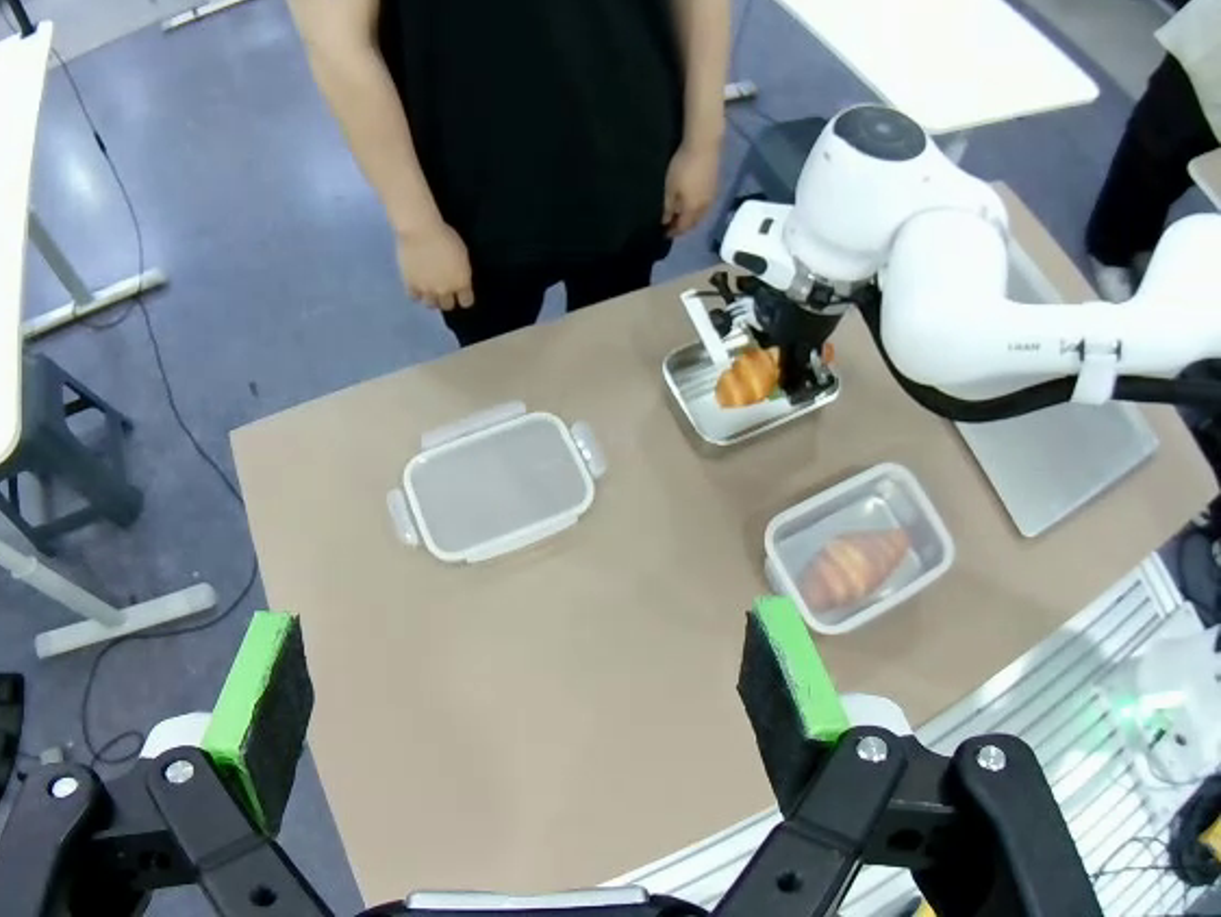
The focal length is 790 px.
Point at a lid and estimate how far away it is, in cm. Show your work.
Position in the image: (498, 490)
Edge pixels: (401, 520), (589, 447)
Size in the image = sqrt((589 - 401)^2 + (520 - 447)^2) = 202 px
Real size ≈ 21.6 cm
Distance = focal length * real size / size in the image = 790 * 21.6 / 202 = 84.5 cm
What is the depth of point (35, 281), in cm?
218.5
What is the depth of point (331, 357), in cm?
198.9
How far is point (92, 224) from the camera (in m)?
2.29
